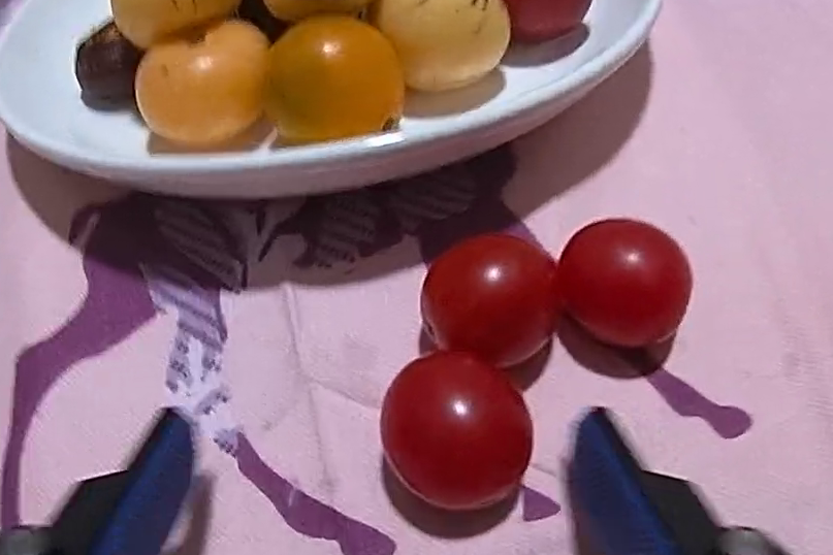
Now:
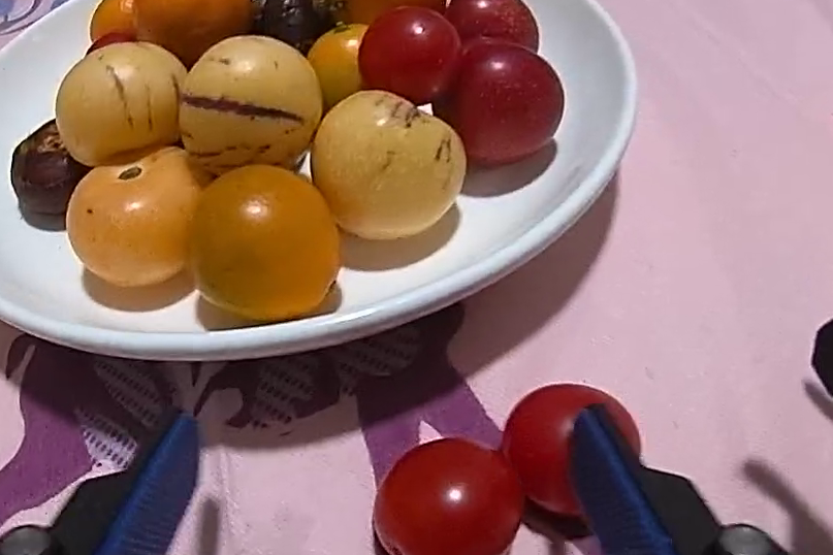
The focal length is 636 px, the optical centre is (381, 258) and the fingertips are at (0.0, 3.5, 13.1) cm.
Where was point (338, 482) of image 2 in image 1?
[402, 312]
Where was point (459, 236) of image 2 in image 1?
[506, 92]
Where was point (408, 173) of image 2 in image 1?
[458, 14]
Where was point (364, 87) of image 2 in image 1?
out of view
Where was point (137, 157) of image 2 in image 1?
[195, 31]
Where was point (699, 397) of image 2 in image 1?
[738, 245]
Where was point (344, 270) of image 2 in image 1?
[404, 114]
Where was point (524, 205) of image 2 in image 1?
[564, 67]
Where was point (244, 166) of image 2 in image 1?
[315, 16]
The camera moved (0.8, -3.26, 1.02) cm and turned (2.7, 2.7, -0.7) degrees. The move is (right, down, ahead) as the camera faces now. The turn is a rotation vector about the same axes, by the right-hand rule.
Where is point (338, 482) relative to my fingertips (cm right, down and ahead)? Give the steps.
In image 1: (402, 312)
Lens distortion: small
With the camera's turn undone = (402, 312) rotated by (-2.7, -2.7, 0.7) degrees = (371, 342)
Parallax in y = 342 - 482 = -140 px
Pixels from centre = 342 - 258 = 84 px
Depth = (focal length * move down - pixels from centre * move ahead) / parallax = (636 * (-3.26) - 84 * 1.02) / (-140) = (-2073.36 - 85.68) / (-140) = -2159.04 / (-140) = 15.4 cm
Right of the camera ~ -1.1 cm
Down from the camera ~ 5.7 cm
Offset = (right, down, depth) - fingertips = (-1.1, 5.7, 15.4) - (0.0, 3.5, 13.1) = (-1.1, 2.2, 2.3) cm
Is that point where the fingertips would close? no
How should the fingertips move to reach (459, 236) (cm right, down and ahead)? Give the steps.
In image 1: (506, 92)
Lens distortion: small
With the camera's turn undone = (506, 92) rotated by (-2.7, -2.7, 0.7) degrees = (476, 126)
Parallax in y = 126 - 236 = -110 px
Pixels from centre = 126 - 258 = -132 px
Depth = (focal length * move down - pixels from centre * move ahead) / parallax = (636 * (-3.26) - (-132) * 1.02) / (-110) = (-2073.36 - (-134.64)) / (-110) = -1938.72 / (-110) = 17.6 cm
Right of the camera = (x - centre x) * depth / focal length = (459 - 381) * 17.6 / 636 = 2.2 cm
Down from the camera = (y - centre y) * depth / focal length = (236 - 258) * 17.6 / 636 = -0.6 cm
Offset = (right, down, depth) - fingertips = (2.2, -0.6, 17.6) - (0.0, 3.5, 13.1) = (2.2, -4.1, 4.5) cm
Is that point where the fingertips would close? no
